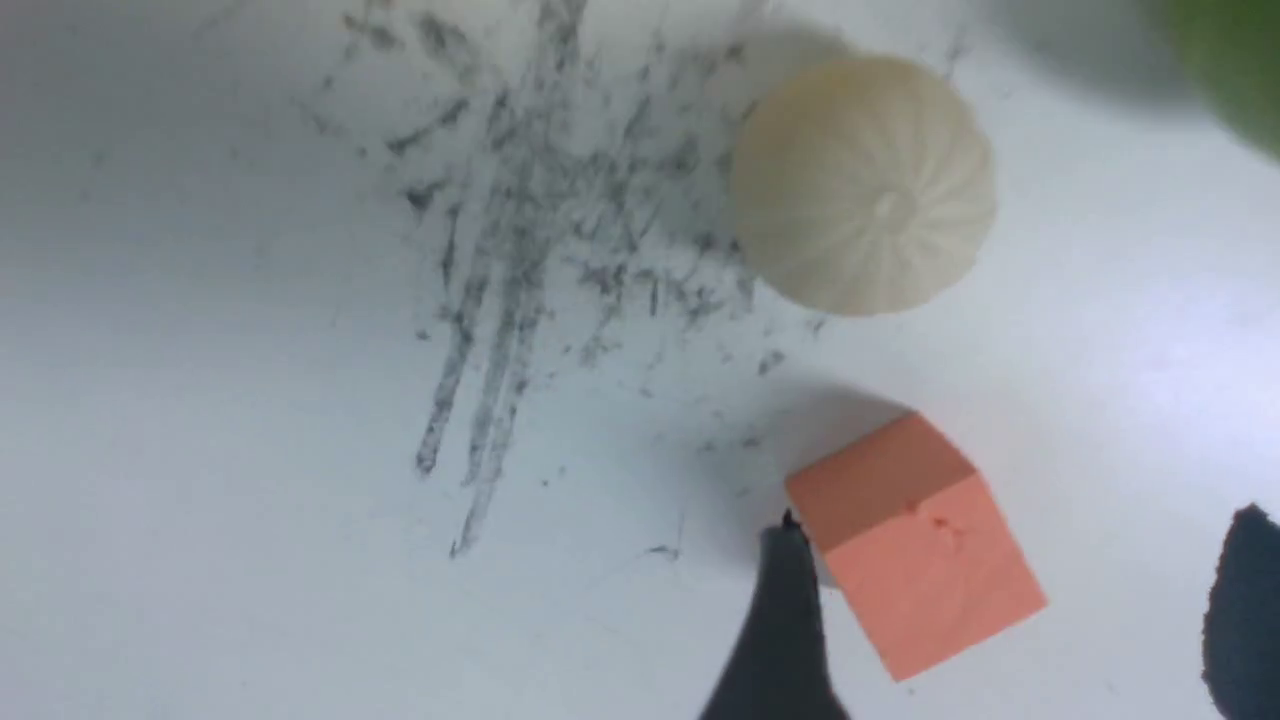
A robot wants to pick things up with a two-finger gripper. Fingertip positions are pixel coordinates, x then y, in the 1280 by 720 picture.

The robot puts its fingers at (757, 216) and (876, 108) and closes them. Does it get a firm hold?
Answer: No

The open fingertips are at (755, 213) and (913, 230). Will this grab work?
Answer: No

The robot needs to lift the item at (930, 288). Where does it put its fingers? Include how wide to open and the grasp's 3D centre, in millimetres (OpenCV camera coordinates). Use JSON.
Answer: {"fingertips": [[799, 349], [879, 2]], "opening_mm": 70, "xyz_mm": [36, -39, 184]}

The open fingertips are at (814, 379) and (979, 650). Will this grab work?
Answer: Yes

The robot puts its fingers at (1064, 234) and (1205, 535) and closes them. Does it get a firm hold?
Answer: No

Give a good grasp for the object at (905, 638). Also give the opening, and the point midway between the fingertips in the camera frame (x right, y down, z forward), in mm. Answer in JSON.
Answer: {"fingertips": [[779, 582], [1007, 462]], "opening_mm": 58, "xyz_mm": [52, 33, 204]}

